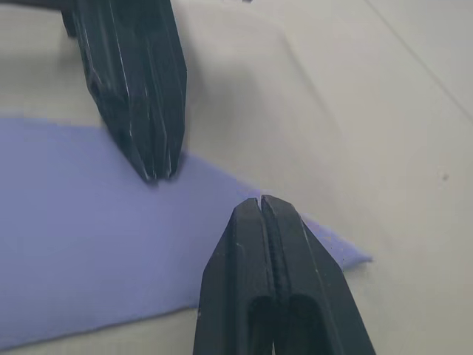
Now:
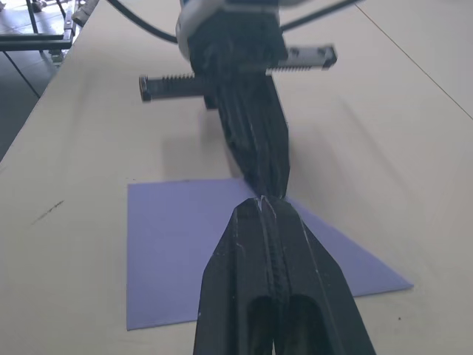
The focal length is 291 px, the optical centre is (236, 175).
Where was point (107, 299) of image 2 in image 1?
out of view
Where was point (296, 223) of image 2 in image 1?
on the gripper
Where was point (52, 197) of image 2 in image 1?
out of view
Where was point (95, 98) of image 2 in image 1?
out of view
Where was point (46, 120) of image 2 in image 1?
out of view
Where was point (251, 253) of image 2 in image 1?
on the gripper
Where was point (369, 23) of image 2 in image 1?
out of view
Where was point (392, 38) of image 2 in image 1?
out of view
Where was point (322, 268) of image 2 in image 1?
on the gripper
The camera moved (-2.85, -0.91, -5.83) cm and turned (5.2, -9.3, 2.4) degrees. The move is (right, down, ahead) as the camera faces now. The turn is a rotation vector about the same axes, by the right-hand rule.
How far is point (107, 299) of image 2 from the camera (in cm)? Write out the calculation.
In image 1: out of view, so can't triangulate
Estimated depth ≈ 14.1 cm
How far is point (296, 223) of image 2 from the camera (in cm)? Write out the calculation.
In image 1: it moves with the camera, so can't triangulate
Estimated depth ≈ 7.5 cm
